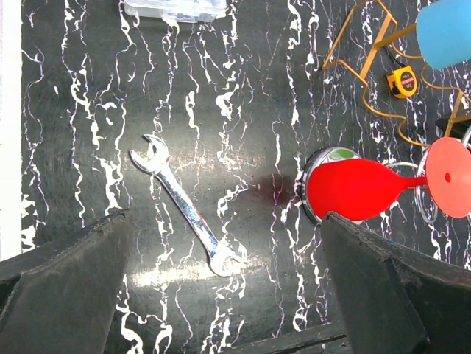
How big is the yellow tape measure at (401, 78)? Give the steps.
Actual span ≈ 5.7 cm
Edges: (398, 68), (407, 96)
Span in the image = √((407 − 398)² + (96 − 68)²) = 29 px
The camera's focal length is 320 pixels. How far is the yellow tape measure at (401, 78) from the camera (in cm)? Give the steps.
Distance = focal length × actual span ÷ span in the image = 320 × 5.7 ÷ 29 = 62.9 cm
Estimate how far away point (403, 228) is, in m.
0.615
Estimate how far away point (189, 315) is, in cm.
43.2
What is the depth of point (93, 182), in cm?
39.2
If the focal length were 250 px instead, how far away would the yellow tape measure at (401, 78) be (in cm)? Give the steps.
Distance = focal length × actual span ÷ span in the image = 250 × 5.7 ÷ 29 = 49.1 cm
